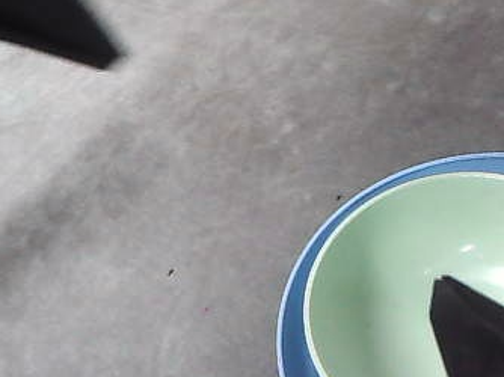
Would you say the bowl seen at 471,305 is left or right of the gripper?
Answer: Right.
